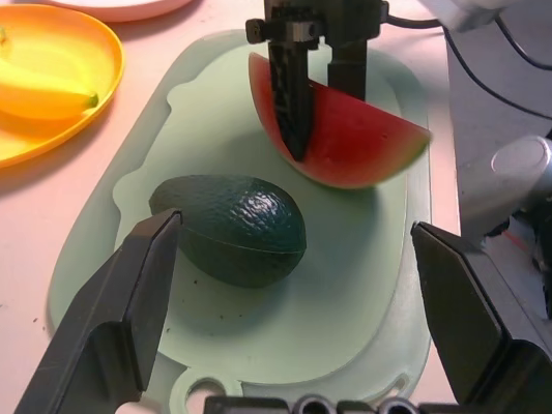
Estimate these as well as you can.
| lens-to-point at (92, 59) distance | 34 cm |
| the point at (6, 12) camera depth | 36 cm |
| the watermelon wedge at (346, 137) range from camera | 23 cm |
